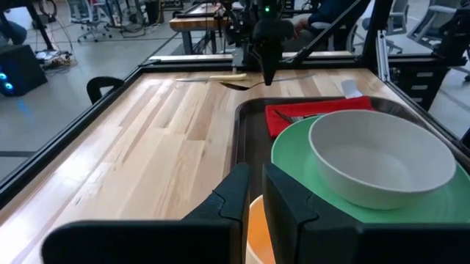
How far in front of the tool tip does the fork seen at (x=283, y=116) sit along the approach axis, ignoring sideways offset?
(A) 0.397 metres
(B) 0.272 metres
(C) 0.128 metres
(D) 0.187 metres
A
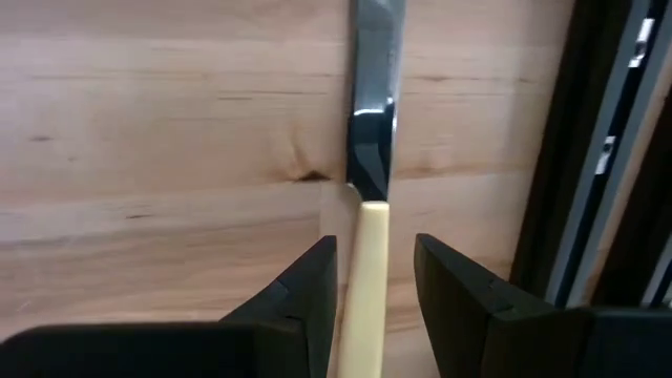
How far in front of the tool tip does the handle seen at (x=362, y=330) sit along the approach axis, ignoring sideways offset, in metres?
0.015 metres.
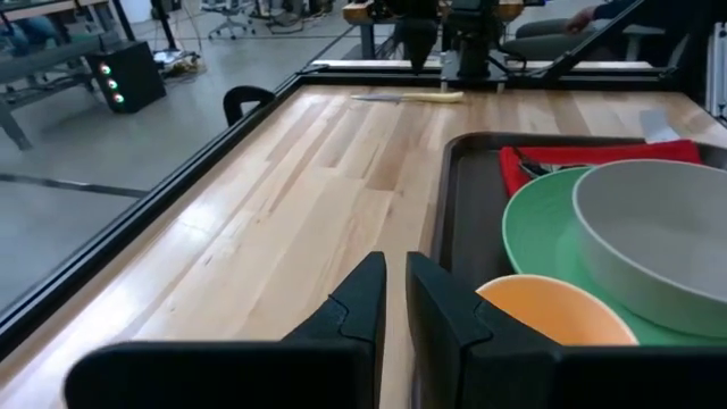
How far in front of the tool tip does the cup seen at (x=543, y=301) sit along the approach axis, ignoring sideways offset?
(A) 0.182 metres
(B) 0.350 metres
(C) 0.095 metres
C
